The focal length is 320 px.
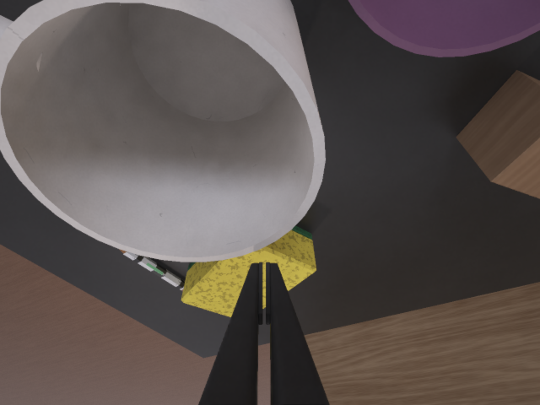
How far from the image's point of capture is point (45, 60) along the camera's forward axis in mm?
87

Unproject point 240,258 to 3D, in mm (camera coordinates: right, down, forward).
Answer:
(-20, 39, 223)

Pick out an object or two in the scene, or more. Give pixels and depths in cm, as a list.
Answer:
- cube [509, 136]: 16.3 cm
- mug [164, 121]: 16.4 cm
- sponge [229, 275]: 23.7 cm
- pencil [156, 269]: 28.3 cm

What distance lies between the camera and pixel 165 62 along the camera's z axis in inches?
6.35

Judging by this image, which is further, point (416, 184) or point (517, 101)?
point (416, 184)

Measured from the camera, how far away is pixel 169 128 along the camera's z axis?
164 mm

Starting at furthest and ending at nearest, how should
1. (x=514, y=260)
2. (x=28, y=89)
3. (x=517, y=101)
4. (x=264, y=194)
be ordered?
(x=514, y=260) > (x=517, y=101) > (x=264, y=194) > (x=28, y=89)

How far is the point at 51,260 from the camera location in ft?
0.932

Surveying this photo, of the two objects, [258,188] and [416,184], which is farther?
[416,184]

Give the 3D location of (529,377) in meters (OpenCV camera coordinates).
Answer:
(0.401, 0.271, 0.491)

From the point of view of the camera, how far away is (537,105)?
152 millimetres

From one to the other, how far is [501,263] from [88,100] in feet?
1.123

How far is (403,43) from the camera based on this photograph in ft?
0.402

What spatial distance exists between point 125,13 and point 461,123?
0.190m

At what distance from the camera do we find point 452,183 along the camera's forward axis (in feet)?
0.734

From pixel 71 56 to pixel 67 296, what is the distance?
215.1 cm

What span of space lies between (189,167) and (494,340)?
627 millimetres

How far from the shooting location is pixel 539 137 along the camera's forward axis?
0.148 metres
